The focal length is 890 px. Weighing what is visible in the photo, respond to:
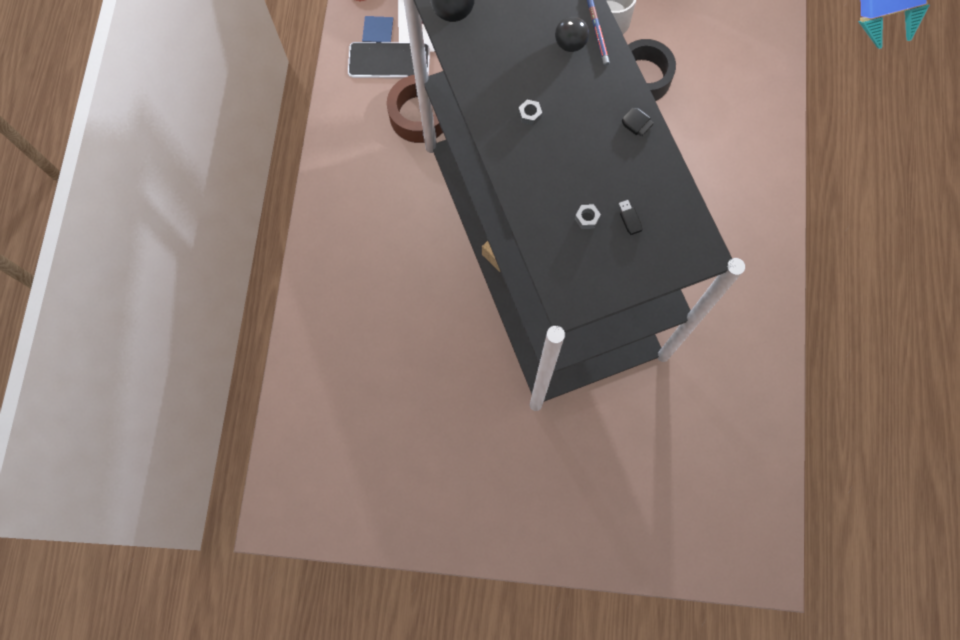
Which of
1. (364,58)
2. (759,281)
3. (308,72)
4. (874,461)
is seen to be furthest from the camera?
(308,72)

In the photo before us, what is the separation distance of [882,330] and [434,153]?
1.233m

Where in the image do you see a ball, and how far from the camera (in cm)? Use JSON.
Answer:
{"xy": [572, 34], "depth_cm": 110.3}

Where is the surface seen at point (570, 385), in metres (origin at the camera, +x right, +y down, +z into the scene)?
(0.151, 0.109, 1.482)

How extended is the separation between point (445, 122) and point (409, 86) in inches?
10.76

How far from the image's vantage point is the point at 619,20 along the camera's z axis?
63.74 inches

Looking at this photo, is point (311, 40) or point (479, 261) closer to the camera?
point (479, 261)

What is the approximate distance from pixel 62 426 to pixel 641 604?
127.3 cm

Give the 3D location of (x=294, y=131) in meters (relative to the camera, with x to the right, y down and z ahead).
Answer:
(-0.481, -0.489, 2.311)

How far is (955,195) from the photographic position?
2244 mm

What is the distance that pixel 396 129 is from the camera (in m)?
1.603

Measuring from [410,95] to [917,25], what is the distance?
2.889 ft

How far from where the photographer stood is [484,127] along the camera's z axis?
111.3 centimetres

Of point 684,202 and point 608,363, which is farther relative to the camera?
point 608,363

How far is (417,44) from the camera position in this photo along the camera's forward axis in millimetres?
1280

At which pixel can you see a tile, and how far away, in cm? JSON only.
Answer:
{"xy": [377, 29], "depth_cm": 167.8}

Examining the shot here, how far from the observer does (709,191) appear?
5.207 feet

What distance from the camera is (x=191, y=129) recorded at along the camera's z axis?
5.693 feet

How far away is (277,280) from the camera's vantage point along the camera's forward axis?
2201mm
